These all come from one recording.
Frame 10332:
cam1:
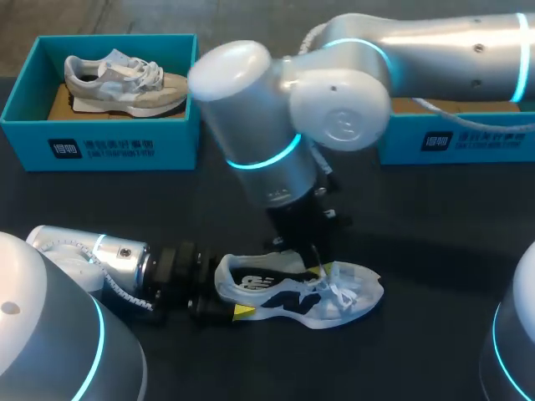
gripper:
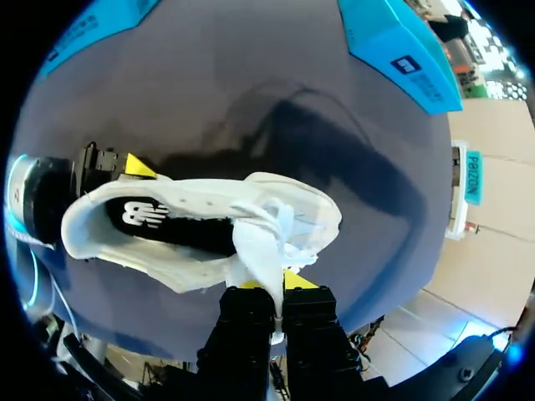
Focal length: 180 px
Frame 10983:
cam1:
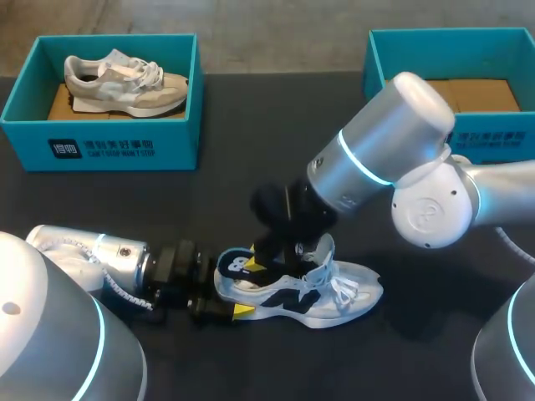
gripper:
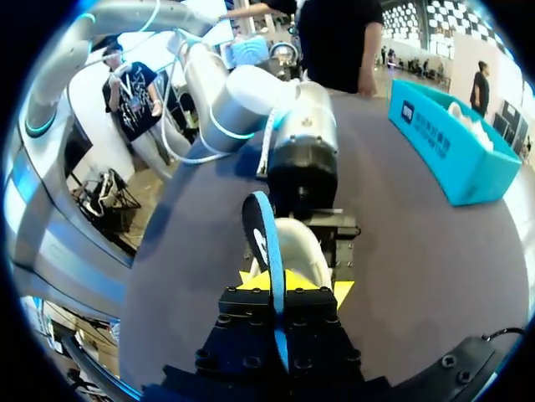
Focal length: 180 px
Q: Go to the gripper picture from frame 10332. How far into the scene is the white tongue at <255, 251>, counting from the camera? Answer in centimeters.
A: 10.8 cm
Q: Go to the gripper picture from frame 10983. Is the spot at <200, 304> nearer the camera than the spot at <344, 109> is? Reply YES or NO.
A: YES
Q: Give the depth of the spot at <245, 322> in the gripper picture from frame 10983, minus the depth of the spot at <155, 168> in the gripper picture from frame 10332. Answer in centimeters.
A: -10.3 cm
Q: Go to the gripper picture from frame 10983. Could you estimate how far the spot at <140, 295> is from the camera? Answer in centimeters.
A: 21.3 cm
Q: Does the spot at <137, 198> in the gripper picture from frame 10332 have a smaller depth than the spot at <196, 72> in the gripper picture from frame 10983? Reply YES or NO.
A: YES
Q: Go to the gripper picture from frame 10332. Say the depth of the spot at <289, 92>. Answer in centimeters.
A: 20.7 cm
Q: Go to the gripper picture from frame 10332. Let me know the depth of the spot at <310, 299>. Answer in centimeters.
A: 7.8 cm
